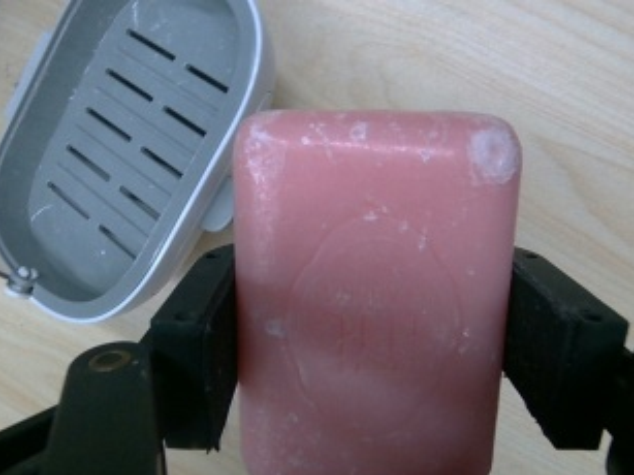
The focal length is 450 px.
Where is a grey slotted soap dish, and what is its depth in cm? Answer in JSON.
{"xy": [143, 87], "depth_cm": 16.1}
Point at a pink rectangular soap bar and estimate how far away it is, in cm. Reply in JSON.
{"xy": [374, 191], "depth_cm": 7.7}
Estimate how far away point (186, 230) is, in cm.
14.3
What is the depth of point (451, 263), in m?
0.079
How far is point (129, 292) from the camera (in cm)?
14.2
